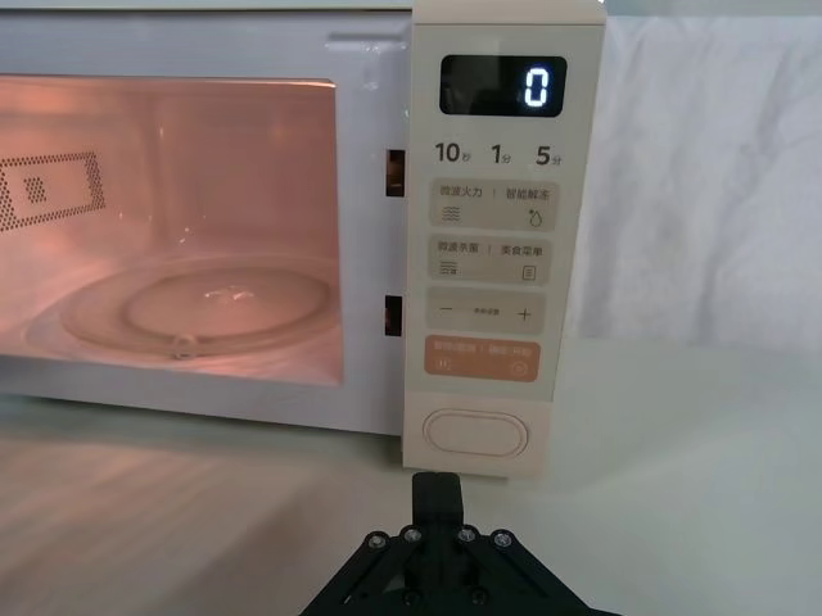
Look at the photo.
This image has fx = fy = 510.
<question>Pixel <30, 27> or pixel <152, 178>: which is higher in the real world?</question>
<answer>pixel <30, 27></answer>
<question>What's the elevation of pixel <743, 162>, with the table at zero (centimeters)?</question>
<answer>approx. 17.3 cm</answer>
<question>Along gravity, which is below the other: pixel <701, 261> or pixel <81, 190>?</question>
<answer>pixel <701, 261></answer>
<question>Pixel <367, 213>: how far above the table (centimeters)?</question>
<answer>approx. 16.1 cm</answer>
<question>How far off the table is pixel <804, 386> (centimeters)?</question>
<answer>approx. 0.0 cm</answer>
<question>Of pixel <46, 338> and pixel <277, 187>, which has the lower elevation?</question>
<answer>pixel <46, 338></answer>
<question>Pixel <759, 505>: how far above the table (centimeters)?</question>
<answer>approx. 0.0 cm</answer>
